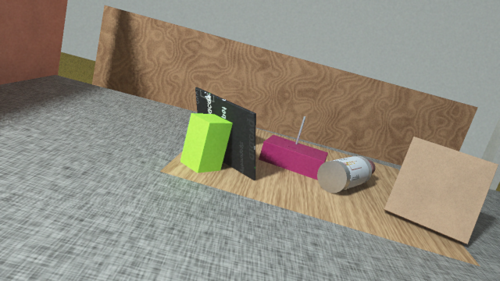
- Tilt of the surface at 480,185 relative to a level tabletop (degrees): 70
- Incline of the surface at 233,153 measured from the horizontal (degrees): 68
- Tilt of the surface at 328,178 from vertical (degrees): 0
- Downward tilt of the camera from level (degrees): 15
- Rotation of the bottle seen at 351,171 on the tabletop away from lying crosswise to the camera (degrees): 50
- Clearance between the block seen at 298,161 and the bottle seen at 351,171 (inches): 0.3
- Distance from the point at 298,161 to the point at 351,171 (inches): 3.8
